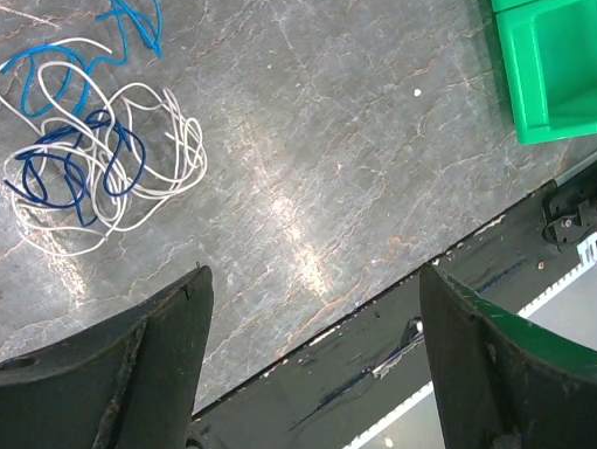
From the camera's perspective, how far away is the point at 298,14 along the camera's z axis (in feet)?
1.13

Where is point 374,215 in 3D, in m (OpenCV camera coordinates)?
(0.067, -0.008, 0.401)

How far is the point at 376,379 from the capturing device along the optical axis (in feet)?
1.42

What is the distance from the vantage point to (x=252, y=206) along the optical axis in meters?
0.36

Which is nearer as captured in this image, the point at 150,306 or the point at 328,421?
the point at 150,306

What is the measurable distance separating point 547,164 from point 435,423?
0.30 meters

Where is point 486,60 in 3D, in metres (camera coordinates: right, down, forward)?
(0.177, -0.154, 0.417)

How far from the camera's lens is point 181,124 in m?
0.33

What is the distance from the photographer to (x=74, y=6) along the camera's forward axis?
29.1 centimetres

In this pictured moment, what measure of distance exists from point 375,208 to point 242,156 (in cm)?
12.8

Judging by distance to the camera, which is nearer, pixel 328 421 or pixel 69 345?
pixel 69 345

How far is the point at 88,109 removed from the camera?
303 mm

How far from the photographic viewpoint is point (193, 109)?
0.33 metres

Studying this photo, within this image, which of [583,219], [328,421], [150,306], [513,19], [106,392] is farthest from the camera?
[583,219]

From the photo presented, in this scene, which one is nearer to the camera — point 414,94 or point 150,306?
point 150,306

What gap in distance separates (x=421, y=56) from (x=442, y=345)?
0.33 meters

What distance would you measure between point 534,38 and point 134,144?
334mm

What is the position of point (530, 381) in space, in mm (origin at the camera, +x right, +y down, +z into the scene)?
(36, 24, 69)

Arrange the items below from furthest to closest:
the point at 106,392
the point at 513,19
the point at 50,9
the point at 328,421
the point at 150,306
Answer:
the point at 328,421
the point at 513,19
the point at 50,9
the point at 150,306
the point at 106,392

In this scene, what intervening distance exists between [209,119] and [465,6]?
0.830 ft

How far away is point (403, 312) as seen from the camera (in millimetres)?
431

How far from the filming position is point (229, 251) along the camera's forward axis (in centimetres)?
35.8
